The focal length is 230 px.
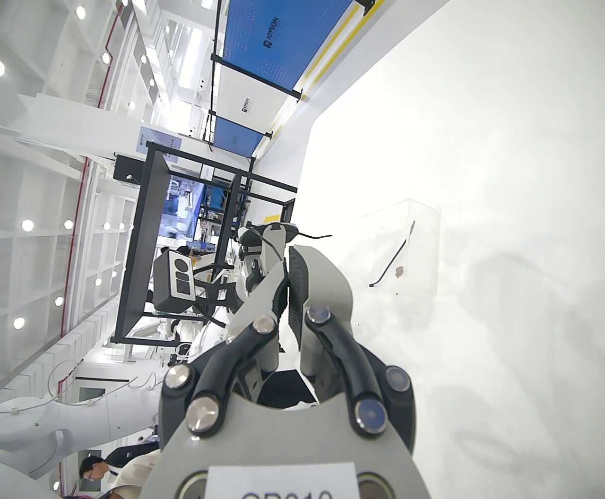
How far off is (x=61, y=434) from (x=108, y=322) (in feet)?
14.725

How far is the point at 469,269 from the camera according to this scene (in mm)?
200

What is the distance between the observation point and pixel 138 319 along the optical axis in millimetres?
873

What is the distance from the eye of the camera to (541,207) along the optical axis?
0.158 m

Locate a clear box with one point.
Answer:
[426, 213]

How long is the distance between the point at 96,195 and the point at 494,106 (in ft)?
14.156

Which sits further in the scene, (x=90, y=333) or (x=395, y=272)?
(x=90, y=333)

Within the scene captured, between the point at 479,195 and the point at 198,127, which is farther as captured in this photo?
the point at 198,127

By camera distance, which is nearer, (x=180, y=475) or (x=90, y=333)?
(x=180, y=475)

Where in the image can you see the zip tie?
(316, 235)

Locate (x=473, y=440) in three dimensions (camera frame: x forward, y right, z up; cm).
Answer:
(16.2, 14.3, -16.2)

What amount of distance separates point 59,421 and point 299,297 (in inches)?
22.32

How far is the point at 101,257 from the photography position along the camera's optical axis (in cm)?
367.8

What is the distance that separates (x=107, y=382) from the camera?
121.21 inches

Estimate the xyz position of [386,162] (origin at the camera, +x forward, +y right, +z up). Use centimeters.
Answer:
(33.3, 13.5, 11.2)

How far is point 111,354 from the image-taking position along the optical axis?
3.385m

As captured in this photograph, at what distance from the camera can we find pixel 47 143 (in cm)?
202.5

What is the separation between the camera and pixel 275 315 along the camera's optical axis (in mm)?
88

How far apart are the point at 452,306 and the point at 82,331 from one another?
4567 millimetres
